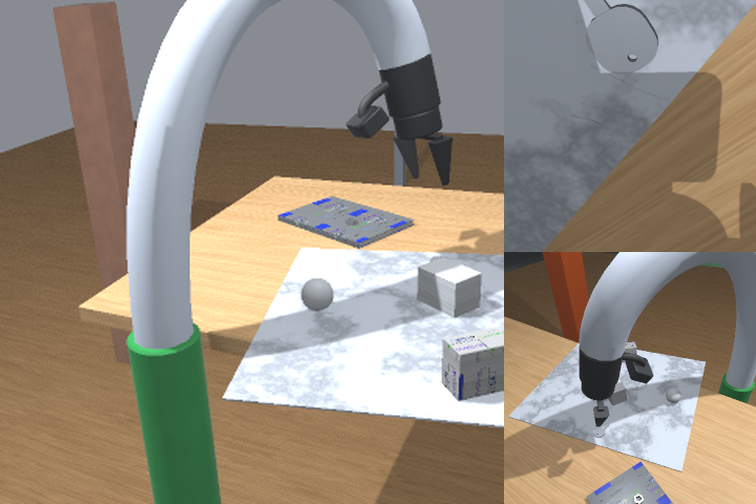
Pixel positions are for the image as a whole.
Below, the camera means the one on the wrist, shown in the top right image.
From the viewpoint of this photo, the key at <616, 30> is 21.7 centimetres away.
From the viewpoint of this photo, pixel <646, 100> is 23.6 centimetres away.
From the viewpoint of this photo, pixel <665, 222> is 27.6 centimetres away.
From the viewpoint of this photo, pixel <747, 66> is 22.4 centimetres away.
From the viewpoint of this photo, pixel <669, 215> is 27.2 centimetres away.
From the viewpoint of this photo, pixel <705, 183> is 25.9 centimetres away.
